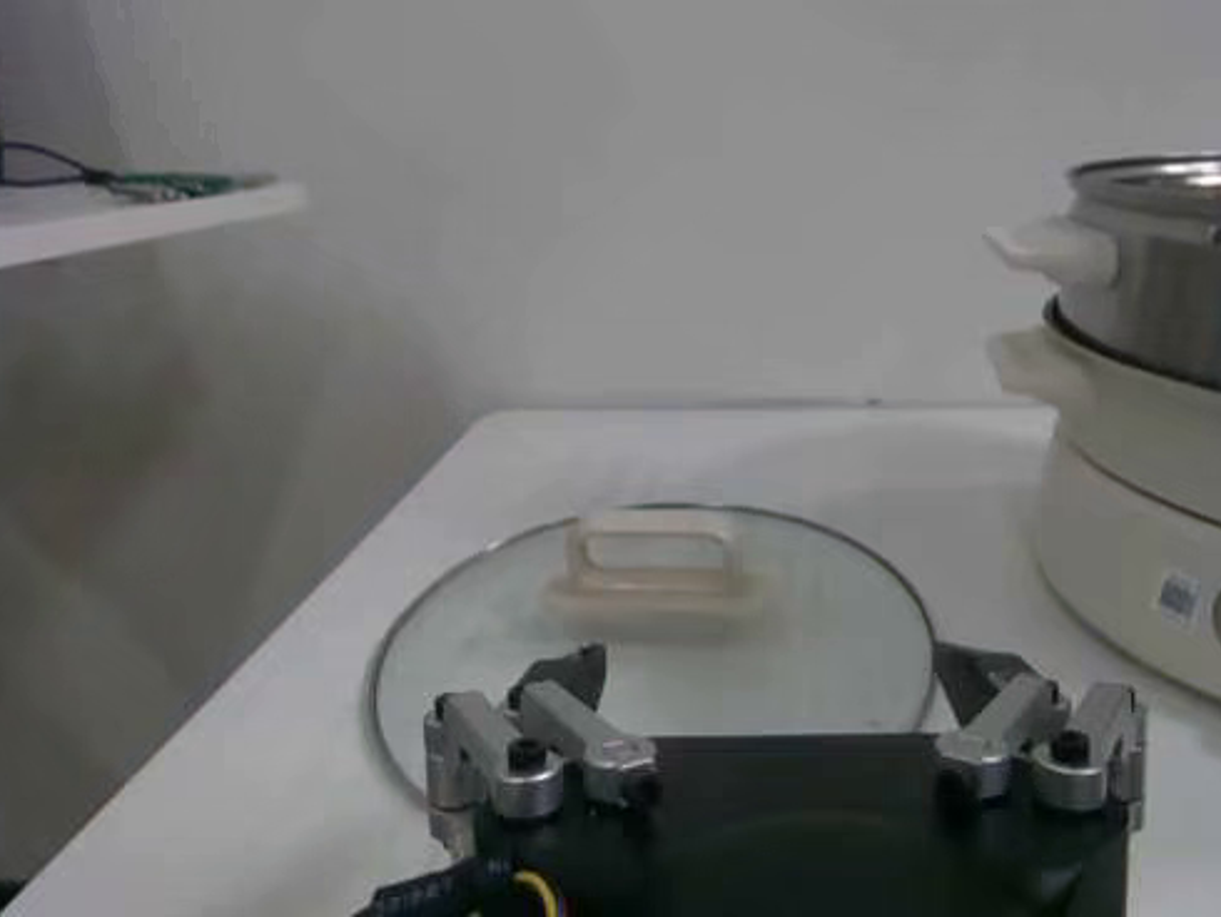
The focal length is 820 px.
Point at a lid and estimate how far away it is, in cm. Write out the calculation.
Pixel: (758, 621)
Edge pixels: (369, 673), (917, 599)
Span in the image = sqrt((917 - 369)^2 + (673 - 599)^2) = 553 px
Real span ≈ 28.7 cm
Distance from the camera = focal length * real span / span in the image = 820 * 28.7 / 553 = 42.6 cm
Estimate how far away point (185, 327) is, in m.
0.75
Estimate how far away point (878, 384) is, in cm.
73.1
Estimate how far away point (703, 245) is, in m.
0.69
